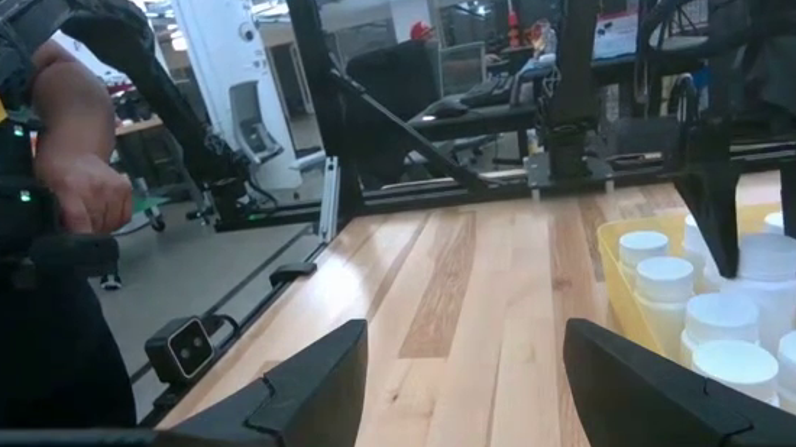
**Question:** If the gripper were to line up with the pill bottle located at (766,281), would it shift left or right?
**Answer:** Right.

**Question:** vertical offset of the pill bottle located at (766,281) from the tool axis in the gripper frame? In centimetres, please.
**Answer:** 5.5 cm down.

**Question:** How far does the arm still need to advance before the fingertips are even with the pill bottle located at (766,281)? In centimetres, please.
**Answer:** 15.7 cm.

